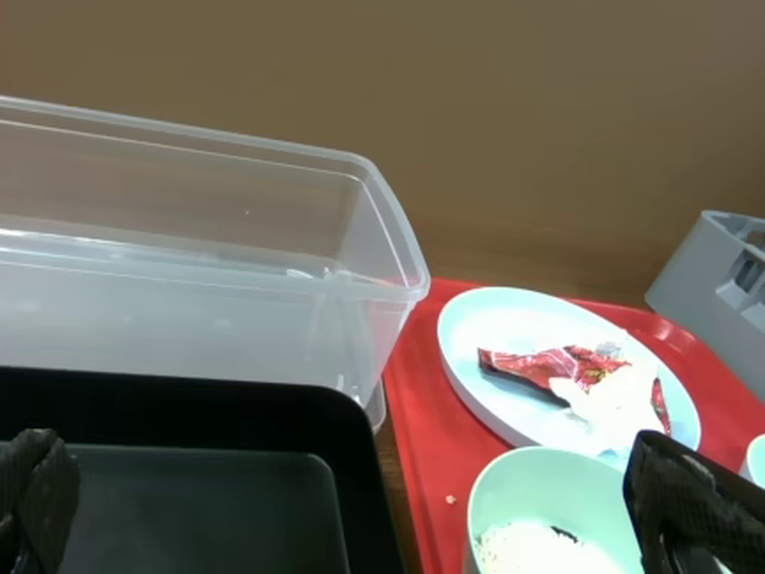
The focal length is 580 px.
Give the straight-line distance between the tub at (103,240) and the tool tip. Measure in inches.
15 in
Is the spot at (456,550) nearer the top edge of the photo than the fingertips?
no
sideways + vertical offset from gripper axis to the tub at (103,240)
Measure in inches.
7 in left / 4 in down
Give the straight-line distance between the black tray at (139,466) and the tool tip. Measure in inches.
9 in
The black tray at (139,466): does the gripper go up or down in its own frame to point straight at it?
down
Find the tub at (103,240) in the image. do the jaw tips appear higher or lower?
lower
